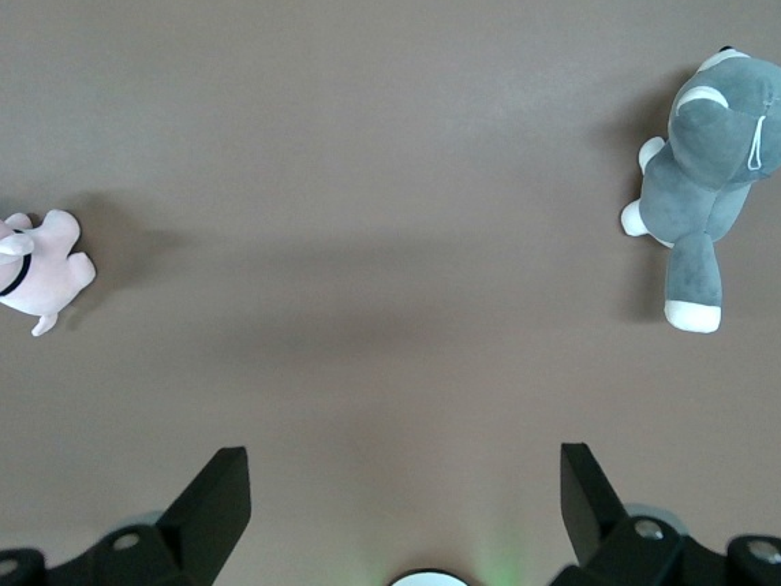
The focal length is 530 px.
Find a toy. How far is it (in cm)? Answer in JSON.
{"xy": [41, 277], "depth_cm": 58.0}
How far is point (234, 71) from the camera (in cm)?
59.3
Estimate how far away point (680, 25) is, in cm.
56.8
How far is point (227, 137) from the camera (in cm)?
60.8
